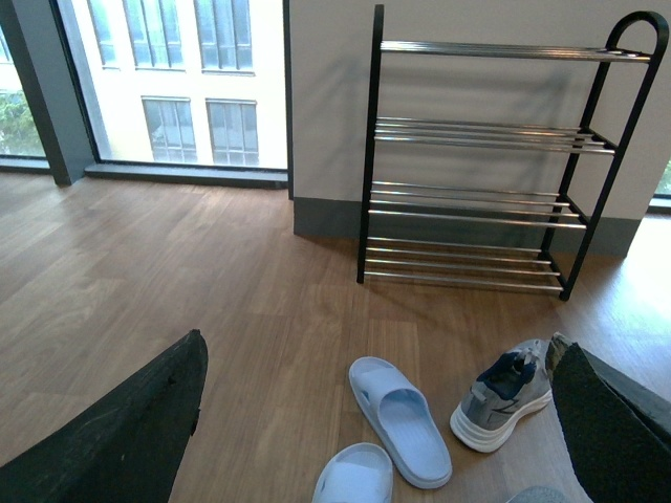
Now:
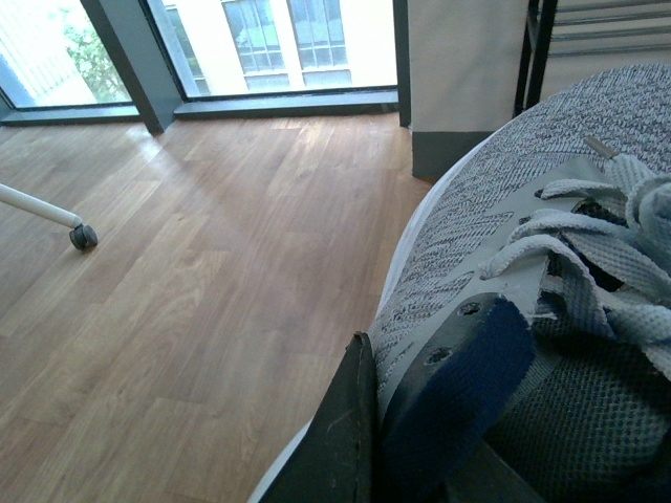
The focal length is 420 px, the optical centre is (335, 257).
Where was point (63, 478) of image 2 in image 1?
out of view
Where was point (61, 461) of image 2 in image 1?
out of view
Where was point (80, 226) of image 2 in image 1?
out of view
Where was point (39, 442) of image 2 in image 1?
out of view
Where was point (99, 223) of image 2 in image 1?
out of view
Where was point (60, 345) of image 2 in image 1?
out of view
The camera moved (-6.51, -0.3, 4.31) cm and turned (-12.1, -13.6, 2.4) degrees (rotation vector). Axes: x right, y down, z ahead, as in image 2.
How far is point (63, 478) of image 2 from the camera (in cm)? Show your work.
Match in image 1: out of view, so can't triangulate
Estimated depth ≈ 61.1 cm
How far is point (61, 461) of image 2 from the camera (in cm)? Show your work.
Match in image 1: out of view, so can't triangulate
Estimated depth ≈ 63.0 cm
